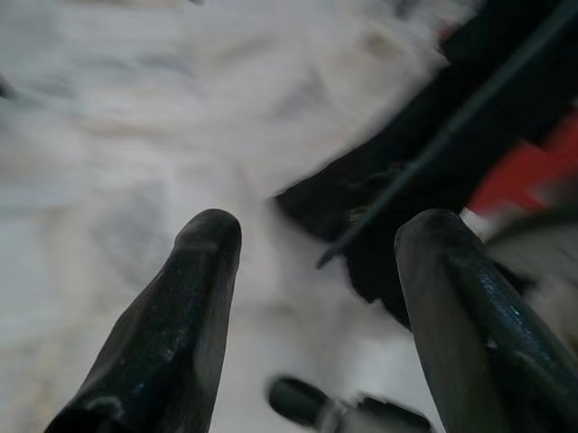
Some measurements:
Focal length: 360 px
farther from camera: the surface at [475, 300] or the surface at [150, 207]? the surface at [150, 207]
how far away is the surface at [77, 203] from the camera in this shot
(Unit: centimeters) 76.5cm
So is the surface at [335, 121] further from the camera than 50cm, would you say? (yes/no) yes
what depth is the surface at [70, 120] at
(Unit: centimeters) 81.4cm
